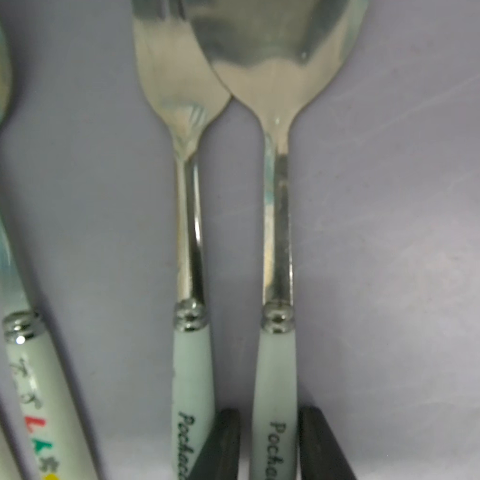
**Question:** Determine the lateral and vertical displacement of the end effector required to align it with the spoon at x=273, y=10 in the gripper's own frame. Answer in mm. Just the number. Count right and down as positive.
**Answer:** [1, -98]

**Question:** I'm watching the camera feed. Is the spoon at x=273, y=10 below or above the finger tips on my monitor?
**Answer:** above

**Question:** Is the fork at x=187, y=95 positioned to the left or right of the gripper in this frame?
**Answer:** left

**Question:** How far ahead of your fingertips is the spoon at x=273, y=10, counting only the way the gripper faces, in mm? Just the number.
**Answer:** 16

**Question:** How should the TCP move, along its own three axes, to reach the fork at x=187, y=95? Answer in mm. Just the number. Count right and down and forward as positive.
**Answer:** [-18, -83, 16]

